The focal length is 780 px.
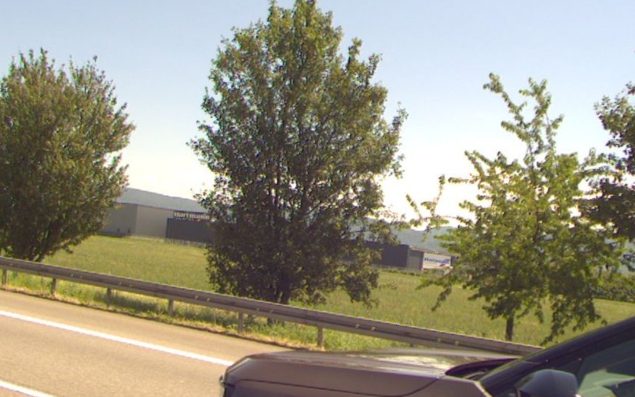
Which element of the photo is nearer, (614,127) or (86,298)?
(614,127)

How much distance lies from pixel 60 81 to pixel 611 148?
60.0 feet

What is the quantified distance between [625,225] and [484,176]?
5756 mm

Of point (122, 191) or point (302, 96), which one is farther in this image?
point (122, 191)

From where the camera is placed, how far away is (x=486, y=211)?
18.7 meters

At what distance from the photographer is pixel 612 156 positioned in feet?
55.1

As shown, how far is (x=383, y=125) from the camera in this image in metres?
20.8

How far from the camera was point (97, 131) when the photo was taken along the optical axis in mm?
27345

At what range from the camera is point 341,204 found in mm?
19480

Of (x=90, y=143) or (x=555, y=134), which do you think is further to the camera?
(x=90, y=143)

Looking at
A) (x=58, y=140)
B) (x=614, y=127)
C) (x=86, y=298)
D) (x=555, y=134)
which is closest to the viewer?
(x=614, y=127)

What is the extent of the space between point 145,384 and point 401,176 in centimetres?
1358

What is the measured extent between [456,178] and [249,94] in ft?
23.7

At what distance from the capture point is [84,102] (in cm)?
2829

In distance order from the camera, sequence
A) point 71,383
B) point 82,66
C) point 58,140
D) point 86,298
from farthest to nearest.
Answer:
point 82,66 → point 58,140 → point 86,298 → point 71,383

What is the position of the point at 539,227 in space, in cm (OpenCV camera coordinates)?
(530, 67, 1830)

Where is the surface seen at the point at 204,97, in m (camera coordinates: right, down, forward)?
(-3.03, -2.61, 21.49)

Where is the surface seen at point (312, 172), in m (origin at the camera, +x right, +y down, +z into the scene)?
(-0.12, -0.60, 19.58)

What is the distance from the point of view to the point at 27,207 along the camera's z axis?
2622 centimetres

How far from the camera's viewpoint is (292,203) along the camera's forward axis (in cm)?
1994

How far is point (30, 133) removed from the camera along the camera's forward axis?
2603 cm

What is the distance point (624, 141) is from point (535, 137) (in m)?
2.33

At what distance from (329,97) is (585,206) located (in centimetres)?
718
